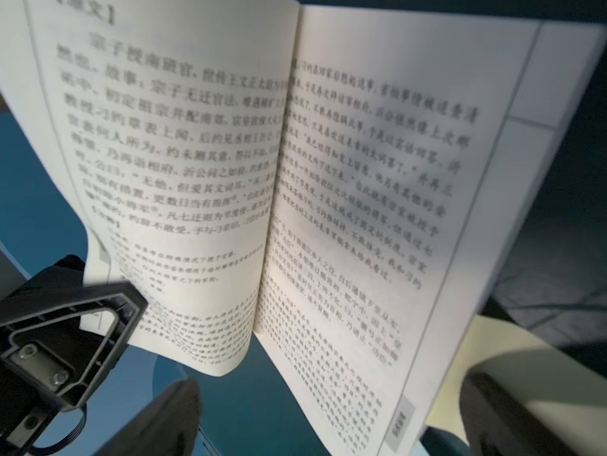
How far is the spot at (145,29) from me, looking through this camera?
Options: 176 millimetres | 80 millimetres | 386 millimetres | 36 millimetres
Answer: 80 millimetres
Camera distance of the spot at (96,408)?
Options: 392 millimetres | 574 millimetres
Answer: 574 millimetres
Estimate how far from the lens the spot at (271,375) is.
Options: 383 millimetres | 231 millimetres | 1053 millimetres | 635 millimetres
Answer: 231 millimetres
For this image, determine the depth of the spot at (602,63).
Options: 106 millimetres | 56 millimetres | 202 millimetres
Answer: 56 millimetres
Give me the difference in range between the spot at (176,33) and the spot at (555,100), the first being farther. A rough figure will do.
Answer: 22 millimetres
How far do you reckon the spot at (602,63) is from the spot at (176,33)?
Options: 157 millimetres | 96 millimetres | 59 millimetres
Answer: 96 millimetres
